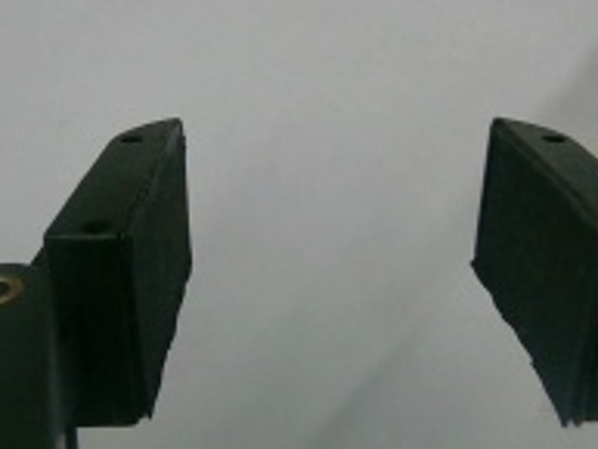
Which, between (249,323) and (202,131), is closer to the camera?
(249,323)

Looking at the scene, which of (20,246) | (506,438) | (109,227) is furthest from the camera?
(20,246)

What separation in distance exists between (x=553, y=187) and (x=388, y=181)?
0.09 m

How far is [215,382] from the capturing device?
0.504 ft

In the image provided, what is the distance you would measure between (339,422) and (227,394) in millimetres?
26

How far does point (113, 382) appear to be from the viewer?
0.275 ft

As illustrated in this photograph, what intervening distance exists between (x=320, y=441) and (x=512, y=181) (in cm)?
7.5

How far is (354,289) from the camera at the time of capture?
0.17 meters

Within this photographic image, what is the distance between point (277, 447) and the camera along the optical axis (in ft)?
0.48

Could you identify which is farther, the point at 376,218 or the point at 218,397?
the point at 376,218

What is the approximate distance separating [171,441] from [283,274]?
0.153ft

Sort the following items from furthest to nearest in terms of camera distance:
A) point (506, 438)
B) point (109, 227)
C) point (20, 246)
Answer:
point (20, 246)
point (506, 438)
point (109, 227)

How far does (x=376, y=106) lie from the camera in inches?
7.61

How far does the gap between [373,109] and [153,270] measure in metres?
0.12

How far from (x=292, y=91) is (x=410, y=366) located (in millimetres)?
88

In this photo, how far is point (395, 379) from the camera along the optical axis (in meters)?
0.15

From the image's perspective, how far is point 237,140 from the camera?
18.9 centimetres

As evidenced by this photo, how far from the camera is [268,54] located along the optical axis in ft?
0.67

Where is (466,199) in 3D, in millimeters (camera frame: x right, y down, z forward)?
(44, -7, 177)

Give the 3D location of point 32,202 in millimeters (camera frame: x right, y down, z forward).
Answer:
(-72, -6, 180)

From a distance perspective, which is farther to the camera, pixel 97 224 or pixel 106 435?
pixel 106 435

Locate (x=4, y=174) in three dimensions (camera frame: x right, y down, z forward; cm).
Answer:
(-8.2, -1.4, 18.5)

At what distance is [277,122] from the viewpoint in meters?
0.19
